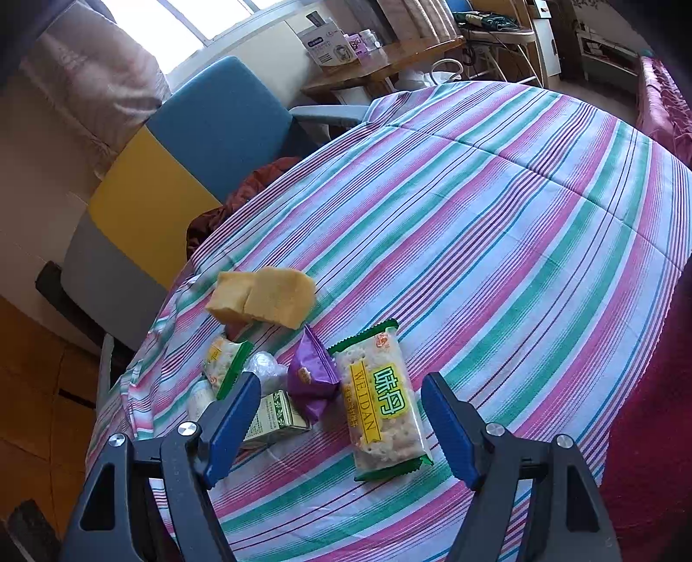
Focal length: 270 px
I'm wondering how far the green box seen at column 272, row 417 is from the purple pouch seen at column 312, row 378. Answer in millimetres. Just the number.
50

Please tell me the depth of the cracker packet seen at column 383, row 411 as seen from the camera. Answer in millimetres. Just the number.
157

What's the depth to the purple pouch seen at column 312, row 378 (millimetres)? Just the number.
172

